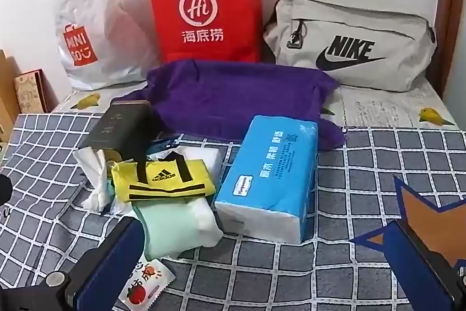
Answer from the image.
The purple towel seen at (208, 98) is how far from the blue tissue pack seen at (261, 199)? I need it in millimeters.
That's roughly 305 mm.

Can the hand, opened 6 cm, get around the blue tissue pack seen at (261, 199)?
no

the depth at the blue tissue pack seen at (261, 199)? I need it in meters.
About 0.273 m.

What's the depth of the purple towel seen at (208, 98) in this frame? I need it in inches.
It's about 20.7 in away.

